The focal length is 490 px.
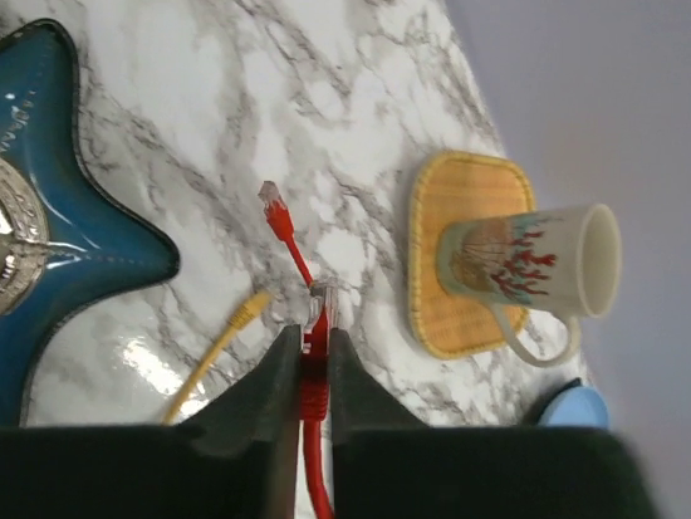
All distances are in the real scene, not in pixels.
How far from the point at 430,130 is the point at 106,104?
0.291 m

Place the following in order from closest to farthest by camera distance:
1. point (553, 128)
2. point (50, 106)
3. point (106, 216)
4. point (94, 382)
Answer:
point (50, 106) < point (106, 216) < point (94, 382) < point (553, 128)

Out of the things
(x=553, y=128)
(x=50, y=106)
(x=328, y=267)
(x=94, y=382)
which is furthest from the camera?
(x=553, y=128)

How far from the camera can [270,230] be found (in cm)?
37.0

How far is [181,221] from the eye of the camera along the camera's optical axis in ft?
1.070

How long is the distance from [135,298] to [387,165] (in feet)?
0.797

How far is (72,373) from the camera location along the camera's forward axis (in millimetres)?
285

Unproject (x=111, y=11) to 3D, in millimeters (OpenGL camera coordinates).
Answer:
(-141, 148, -297)

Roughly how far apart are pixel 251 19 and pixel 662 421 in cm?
74.4

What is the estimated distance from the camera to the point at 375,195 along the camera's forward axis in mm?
435

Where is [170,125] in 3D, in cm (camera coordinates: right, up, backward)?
(-11.4, 8.7, -32.1)

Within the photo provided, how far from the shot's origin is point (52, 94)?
24.6 cm

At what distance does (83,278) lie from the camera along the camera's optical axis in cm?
26.7

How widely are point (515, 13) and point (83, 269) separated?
42.1 centimetres

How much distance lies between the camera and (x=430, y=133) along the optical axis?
47.8 centimetres

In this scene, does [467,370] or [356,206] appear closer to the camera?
[356,206]

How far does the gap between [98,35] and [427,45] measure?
0.295m

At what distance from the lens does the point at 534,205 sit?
0.560 metres

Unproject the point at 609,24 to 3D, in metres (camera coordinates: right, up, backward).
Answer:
(0.219, 0.195, -0.414)

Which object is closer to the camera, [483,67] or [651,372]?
[483,67]

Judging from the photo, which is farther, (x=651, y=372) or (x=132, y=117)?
(x=651, y=372)

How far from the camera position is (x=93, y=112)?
0.957ft

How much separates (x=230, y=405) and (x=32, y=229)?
231 mm
